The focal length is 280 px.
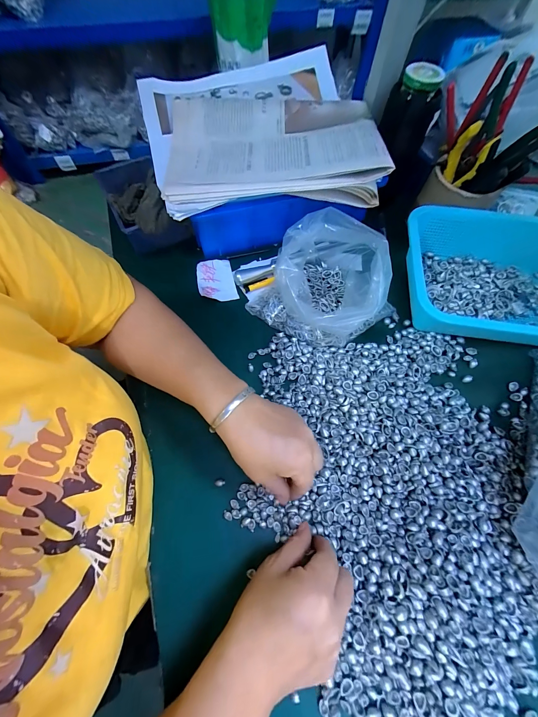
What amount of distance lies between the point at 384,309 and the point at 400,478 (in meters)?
0.222

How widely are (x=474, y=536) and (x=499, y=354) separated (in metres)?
0.235

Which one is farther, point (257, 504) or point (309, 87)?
point (309, 87)

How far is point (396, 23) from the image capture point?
32.4cm

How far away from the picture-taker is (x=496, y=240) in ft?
1.321

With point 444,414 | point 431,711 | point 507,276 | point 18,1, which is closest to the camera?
point 431,711

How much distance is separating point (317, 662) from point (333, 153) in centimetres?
49.1

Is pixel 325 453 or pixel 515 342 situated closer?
pixel 325 453

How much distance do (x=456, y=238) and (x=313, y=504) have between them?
0.414 meters

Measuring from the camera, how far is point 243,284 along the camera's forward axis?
1.311 ft

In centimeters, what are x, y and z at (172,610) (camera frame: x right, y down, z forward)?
(-8.9, 23.3, 25.6)

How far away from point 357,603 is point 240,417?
0.207 meters

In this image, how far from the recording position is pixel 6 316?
15.3 cm

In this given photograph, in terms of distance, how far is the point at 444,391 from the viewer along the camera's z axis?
34.4cm

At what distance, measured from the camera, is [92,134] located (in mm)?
1706

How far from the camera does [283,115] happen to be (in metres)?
0.392

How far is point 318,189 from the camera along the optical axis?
13.58 inches

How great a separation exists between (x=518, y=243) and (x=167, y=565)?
23.86 inches

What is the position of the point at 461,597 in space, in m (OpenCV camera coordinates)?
(0.175, 0.217, 0.251)

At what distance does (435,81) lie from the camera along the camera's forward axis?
33.2 centimetres

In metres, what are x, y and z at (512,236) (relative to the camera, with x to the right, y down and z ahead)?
(0.349, -0.175, 0.397)

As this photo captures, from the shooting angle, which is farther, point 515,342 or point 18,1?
point 18,1

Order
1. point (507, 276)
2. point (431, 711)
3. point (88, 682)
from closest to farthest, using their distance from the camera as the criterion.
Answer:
1. point (88, 682)
2. point (431, 711)
3. point (507, 276)
